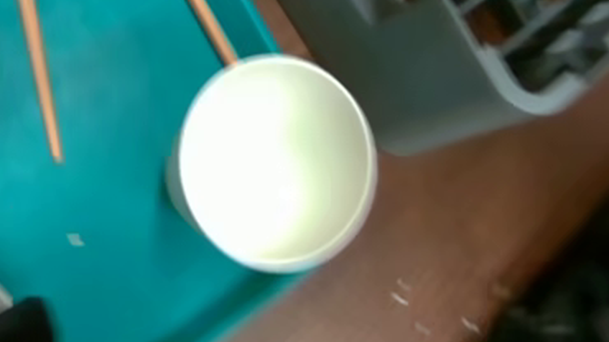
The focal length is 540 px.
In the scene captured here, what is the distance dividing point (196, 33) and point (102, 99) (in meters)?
0.059

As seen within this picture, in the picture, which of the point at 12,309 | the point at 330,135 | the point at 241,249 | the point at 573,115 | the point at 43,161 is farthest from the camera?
the point at 573,115

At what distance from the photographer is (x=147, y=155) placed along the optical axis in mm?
256

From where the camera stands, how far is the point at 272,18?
0.291 metres

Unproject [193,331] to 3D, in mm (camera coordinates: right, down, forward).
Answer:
(-53, 76, 258)

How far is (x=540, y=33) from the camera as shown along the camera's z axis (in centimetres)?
32.6

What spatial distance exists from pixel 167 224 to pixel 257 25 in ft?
0.360

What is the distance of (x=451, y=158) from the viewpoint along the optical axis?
1.078 ft

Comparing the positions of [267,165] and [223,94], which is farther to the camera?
[267,165]

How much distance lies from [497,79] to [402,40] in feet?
0.155

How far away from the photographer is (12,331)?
8.0 centimetres

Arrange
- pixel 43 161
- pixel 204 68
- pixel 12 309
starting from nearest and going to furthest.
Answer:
pixel 12 309 < pixel 43 161 < pixel 204 68

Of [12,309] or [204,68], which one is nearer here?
[12,309]

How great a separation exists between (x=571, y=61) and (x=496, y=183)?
105 millimetres

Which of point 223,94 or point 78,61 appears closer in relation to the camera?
point 223,94

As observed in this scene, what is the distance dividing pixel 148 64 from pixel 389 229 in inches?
6.24

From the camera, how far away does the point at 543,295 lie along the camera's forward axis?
1.084ft

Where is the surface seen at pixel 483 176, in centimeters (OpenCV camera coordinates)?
(11.0, 0.3, 33.7)

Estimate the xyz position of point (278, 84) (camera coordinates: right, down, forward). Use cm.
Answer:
(-1.0, -3.2, 19.8)

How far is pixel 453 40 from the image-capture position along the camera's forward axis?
222 mm

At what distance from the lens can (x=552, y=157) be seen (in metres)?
0.360

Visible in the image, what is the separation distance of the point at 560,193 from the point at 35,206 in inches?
12.37

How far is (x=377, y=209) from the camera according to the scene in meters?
0.306
